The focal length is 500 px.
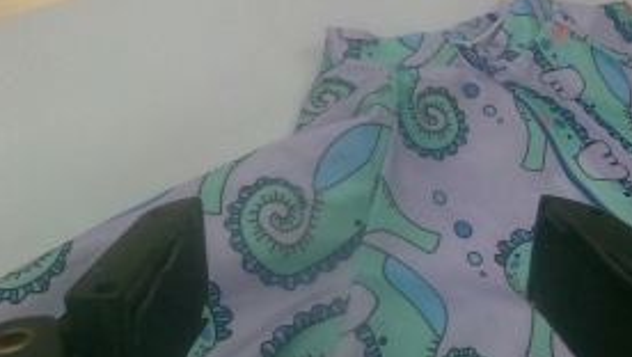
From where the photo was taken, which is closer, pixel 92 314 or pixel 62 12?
pixel 92 314

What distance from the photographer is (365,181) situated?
0.696 feet

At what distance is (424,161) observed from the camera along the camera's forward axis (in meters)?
0.23

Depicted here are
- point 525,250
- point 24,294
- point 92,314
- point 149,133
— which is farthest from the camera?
point 149,133

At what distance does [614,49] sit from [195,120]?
0.24m

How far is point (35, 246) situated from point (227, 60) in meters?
0.13

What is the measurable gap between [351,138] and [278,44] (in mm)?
85

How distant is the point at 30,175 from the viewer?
0.21 meters

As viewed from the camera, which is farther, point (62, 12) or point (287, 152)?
point (62, 12)

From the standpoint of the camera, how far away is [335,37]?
0.28 metres

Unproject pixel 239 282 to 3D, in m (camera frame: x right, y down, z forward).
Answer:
(-0.029, 0.039, 0.184)

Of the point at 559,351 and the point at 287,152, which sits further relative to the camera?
the point at 287,152

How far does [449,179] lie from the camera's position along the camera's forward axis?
0.22 m

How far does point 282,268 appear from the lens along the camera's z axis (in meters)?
0.19

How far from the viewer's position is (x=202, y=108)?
238 mm

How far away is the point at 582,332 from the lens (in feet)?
0.27

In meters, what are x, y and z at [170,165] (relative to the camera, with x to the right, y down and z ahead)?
(-0.063, -0.005, 0.215)

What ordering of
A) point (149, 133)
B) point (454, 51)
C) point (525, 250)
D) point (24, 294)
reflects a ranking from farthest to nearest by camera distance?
point (454, 51) > point (149, 133) > point (525, 250) > point (24, 294)

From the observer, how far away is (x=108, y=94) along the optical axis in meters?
0.24

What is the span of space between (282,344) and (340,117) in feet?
0.35

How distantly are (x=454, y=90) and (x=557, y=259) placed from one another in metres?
0.17

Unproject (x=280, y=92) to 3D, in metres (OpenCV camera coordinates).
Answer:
(-0.018, -0.043, 0.249)

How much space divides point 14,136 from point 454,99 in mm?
204
